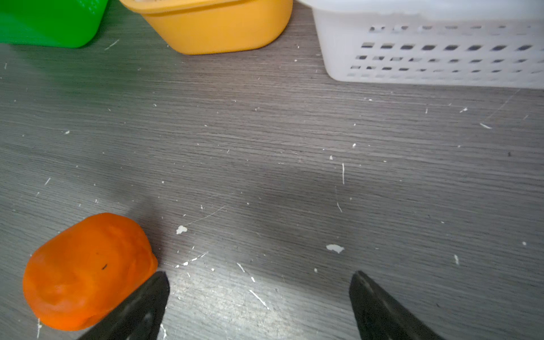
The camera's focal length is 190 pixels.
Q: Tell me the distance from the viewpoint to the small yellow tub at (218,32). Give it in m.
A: 0.169 metres
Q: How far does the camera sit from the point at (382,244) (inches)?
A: 5.7 inches
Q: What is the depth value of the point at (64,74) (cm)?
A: 25.3 centimetres
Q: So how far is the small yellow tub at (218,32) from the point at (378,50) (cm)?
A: 13.1 centimetres
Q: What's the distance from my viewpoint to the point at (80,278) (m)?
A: 0.119 metres
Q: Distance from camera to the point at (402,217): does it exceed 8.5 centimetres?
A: yes
